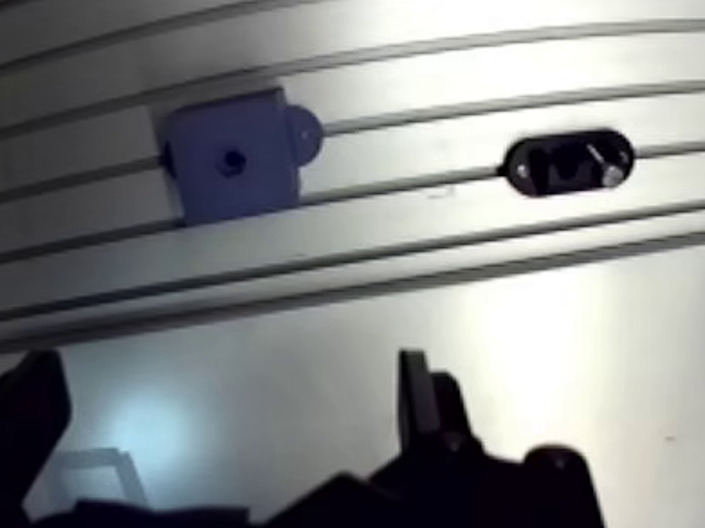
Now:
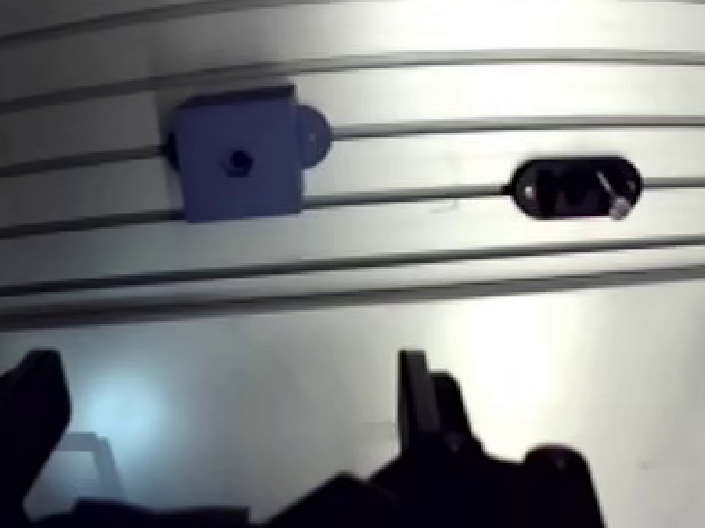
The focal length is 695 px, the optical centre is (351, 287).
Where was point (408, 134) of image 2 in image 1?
[398, 124]
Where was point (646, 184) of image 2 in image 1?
[639, 154]
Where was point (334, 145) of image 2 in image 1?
[326, 141]
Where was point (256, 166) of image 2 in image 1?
[249, 164]
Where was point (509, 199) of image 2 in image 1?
[503, 180]
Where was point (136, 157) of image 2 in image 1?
[135, 170]
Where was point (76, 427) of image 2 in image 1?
[98, 442]
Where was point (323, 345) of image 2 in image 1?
[334, 340]
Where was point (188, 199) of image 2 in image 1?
[186, 203]
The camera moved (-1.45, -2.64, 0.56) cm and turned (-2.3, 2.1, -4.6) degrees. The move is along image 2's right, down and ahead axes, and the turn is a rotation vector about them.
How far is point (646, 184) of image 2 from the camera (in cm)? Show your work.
In image 1: (639, 154)
Lens distortion: too large to triangulate
Depth ≈ 51.1 cm
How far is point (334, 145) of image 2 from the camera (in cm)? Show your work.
In image 1: (326, 141)
Lens distortion: small
Corrected for the turn = (326, 141) rotated by (2.3, -2.1, 4.6) degrees = (313, 109)
Disparity in y = 109 − 145 = -36 px
Pixels from centre = 109 − 287 = -178 px
Depth = (focal length × move down − pixels from centre × move ahead) / disparity = (695 × (-2.64) − (-178) × 0.56) / (-36) = (-1834.8 − (-99.68)) / (-36) = -1735.12 / (-36) = 48.2 cm
